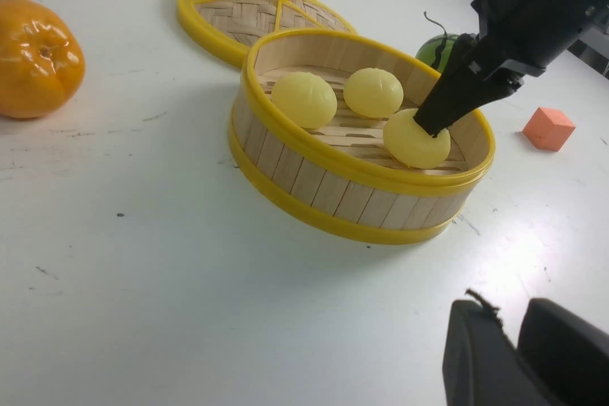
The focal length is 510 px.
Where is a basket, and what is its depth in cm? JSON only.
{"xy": [327, 172], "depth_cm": 35.2}
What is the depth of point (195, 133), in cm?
42.1
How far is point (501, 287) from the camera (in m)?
0.402
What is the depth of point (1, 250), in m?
0.288
